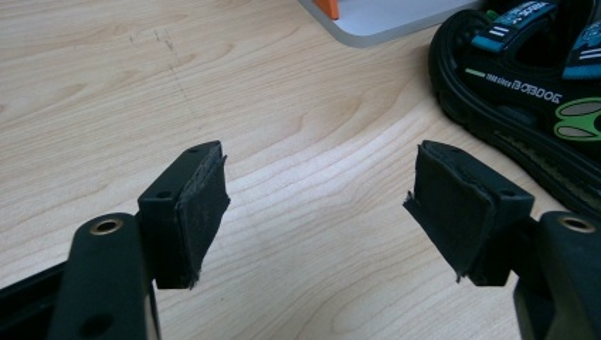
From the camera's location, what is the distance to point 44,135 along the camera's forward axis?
0.653ft

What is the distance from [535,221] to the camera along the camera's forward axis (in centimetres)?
7.2

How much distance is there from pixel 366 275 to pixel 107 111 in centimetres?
20.3

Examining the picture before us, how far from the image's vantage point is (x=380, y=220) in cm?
18.5

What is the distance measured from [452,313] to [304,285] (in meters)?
0.079

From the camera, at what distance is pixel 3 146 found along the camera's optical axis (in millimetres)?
193

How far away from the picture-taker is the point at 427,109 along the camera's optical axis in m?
0.239

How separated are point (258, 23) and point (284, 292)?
23.6 centimetres

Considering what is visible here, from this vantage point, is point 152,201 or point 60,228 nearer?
point 152,201

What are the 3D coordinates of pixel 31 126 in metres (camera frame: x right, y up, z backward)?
(-0.178, 0.029, -0.202)

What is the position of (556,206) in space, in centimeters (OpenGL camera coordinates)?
(16.8, -2.3, -20.0)

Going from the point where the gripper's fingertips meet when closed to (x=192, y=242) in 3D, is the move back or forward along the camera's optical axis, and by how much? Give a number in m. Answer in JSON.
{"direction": "back", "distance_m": 0.030}

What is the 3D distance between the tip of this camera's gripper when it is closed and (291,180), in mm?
89

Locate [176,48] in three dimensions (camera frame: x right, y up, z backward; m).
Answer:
(-0.104, 0.101, -0.255)

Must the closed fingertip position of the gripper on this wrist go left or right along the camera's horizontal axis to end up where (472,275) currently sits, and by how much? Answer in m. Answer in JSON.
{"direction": "right", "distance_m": 0.039}

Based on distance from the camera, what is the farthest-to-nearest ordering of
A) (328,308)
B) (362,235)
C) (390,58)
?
1. (390,58)
2. (362,235)
3. (328,308)

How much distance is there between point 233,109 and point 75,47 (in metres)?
0.146

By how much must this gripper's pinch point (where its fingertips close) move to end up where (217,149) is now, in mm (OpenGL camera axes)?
(-32, 2, 8)

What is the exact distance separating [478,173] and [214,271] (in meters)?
0.134

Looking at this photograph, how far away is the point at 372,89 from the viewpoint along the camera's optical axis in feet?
0.807

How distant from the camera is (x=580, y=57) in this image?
0.169 m

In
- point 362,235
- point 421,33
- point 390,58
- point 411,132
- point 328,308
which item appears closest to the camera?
point 328,308

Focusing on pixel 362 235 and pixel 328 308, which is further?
pixel 362 235

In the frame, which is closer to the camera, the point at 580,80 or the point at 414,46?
the point at 580,80

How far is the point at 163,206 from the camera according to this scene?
0.070m

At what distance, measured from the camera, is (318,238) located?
176 mm
